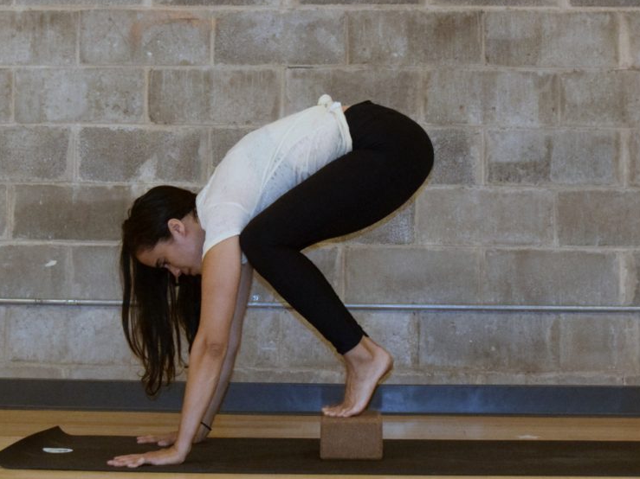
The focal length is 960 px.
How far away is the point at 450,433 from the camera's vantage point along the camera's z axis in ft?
11.1

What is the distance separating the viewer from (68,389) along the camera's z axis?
13.5ft

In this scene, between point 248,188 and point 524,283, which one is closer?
point 248,188

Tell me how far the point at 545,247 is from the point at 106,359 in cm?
192

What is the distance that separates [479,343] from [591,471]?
1534 millimetres

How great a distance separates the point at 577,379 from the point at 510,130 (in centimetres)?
108

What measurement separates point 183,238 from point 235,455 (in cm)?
65

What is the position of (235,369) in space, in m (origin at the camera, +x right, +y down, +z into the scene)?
(-0.36, 0.55, 4.10)

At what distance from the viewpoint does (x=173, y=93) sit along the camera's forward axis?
4131mm

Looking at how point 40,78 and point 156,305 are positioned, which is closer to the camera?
point 156,305

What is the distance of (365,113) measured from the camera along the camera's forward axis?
2.84m

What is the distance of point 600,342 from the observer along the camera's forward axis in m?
3.99

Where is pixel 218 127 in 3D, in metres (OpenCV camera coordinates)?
(-0.43, -0.48, 4.11)

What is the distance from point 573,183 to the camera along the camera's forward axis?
13.1ft

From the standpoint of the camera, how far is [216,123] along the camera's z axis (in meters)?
4.11

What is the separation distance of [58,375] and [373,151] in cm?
208

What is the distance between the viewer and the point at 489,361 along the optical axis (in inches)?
158

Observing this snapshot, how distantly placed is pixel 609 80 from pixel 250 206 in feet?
6.62

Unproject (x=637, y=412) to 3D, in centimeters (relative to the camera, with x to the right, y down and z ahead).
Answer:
(131, 72, 392)

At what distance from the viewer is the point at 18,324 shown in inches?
165
